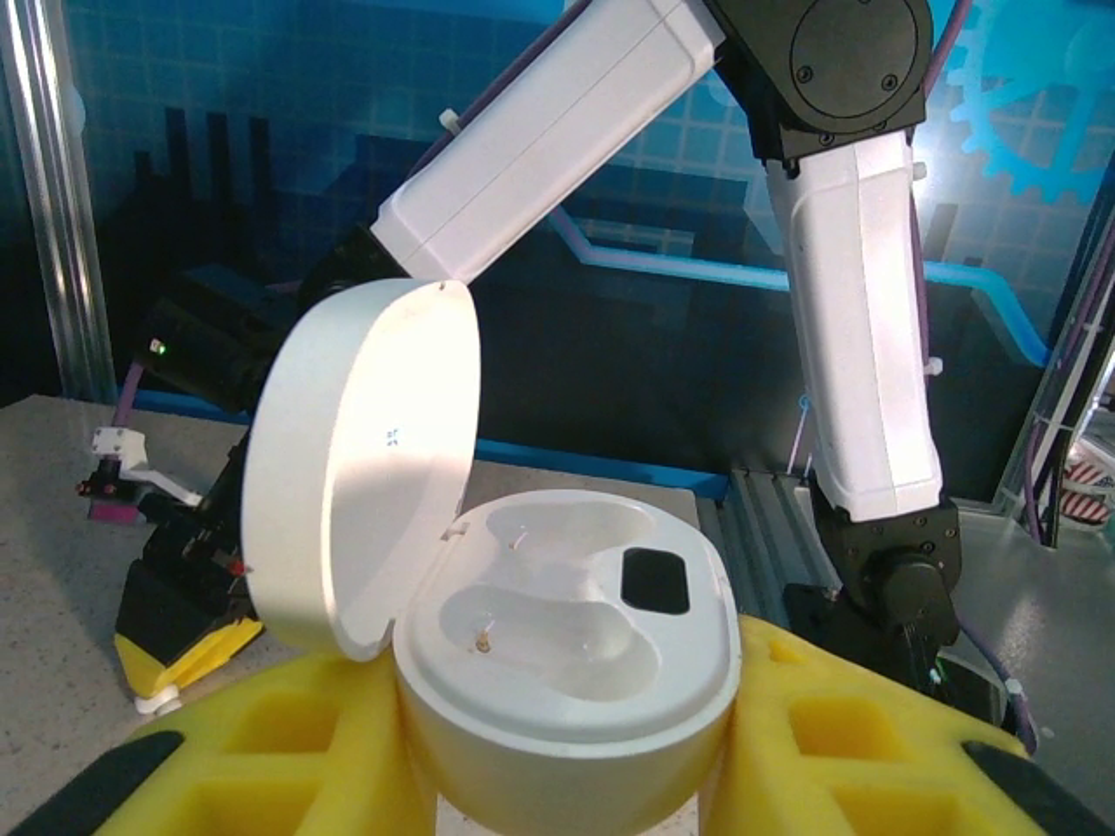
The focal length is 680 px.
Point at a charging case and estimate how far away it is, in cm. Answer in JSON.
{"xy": [575, 669], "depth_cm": 7.0}
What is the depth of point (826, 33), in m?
0.271
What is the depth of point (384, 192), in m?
0.670
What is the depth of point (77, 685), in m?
0.378
